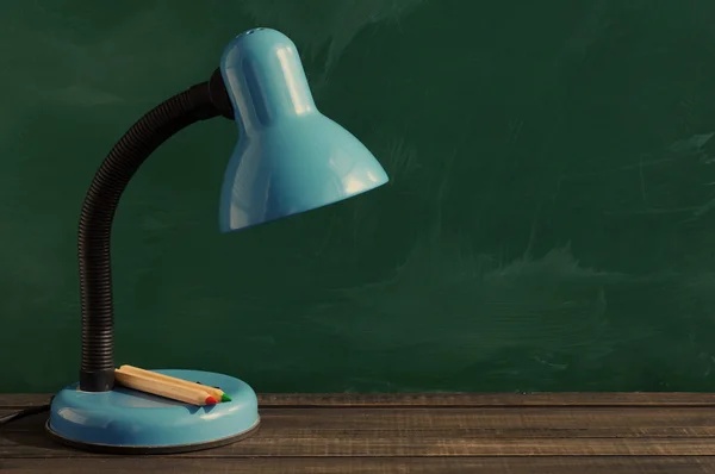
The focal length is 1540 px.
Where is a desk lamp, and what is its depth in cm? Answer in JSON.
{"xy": [250, 197], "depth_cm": 104.4}
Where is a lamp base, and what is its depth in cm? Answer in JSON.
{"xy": [154, 417], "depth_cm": 112.5}
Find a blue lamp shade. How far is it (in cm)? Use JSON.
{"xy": [284, 138], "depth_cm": 105.5}
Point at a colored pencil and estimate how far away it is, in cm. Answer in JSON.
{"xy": [181, 381], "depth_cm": 117.8}
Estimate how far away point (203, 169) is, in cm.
131.2
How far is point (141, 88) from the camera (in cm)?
131.1
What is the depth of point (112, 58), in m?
1.312
